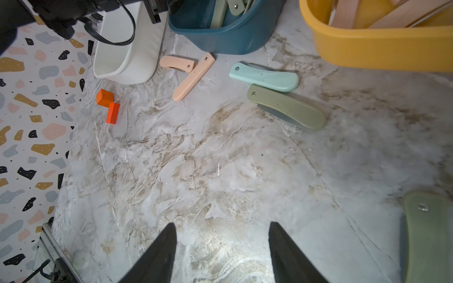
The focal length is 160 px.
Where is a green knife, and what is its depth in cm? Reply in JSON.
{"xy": [299, 113], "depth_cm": 17.7}
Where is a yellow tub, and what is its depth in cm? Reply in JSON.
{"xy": [365, 53], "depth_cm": 13.1}
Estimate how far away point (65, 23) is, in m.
0.19
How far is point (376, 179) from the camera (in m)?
0.14
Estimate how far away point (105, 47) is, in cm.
38.0
